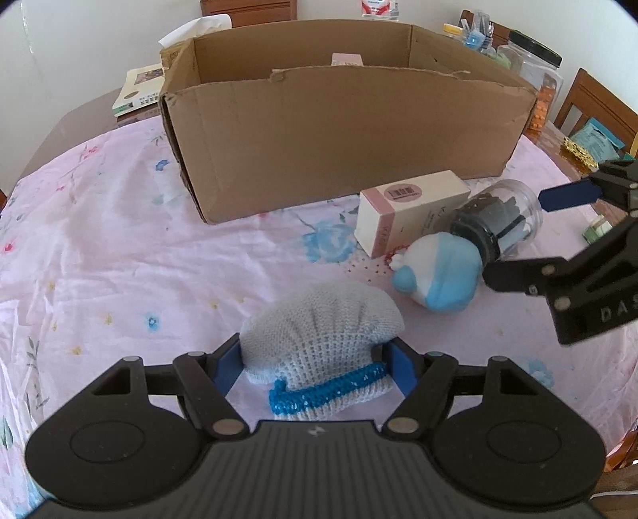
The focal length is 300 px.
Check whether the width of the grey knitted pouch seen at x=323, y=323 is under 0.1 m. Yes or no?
yes

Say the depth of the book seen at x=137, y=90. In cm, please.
36.8 cm

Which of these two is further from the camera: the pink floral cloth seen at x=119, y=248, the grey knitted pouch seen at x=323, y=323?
the pink floral cloth

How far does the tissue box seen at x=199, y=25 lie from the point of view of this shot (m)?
0.340 m

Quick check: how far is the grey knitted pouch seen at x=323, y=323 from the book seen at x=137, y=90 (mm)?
505 mm

